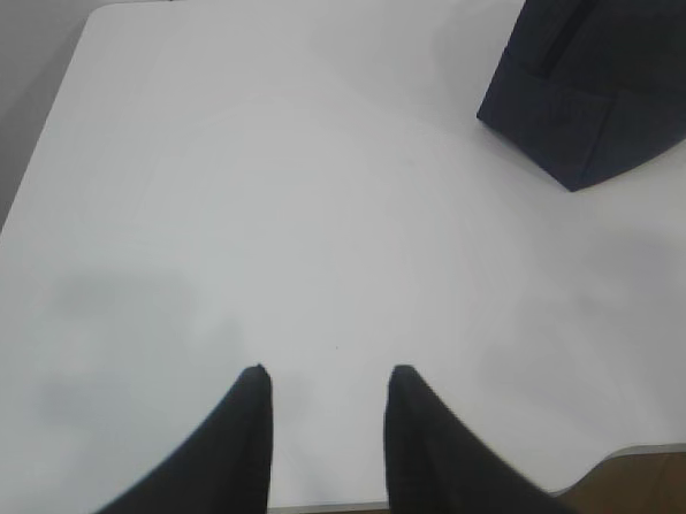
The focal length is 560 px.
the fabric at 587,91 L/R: Right
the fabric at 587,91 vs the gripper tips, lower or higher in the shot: Higher
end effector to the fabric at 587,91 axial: 34.8 centimetres
